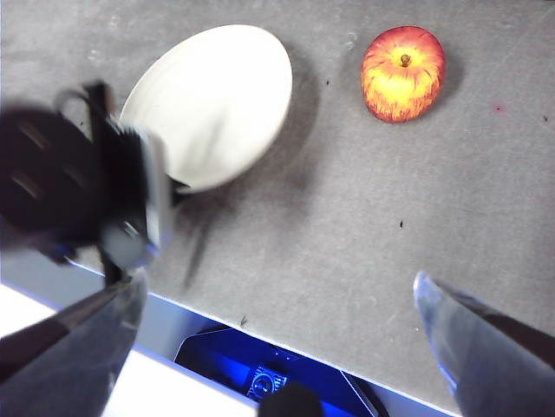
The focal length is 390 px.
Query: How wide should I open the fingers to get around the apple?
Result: ~65 mm
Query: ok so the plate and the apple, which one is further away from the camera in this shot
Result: The plate
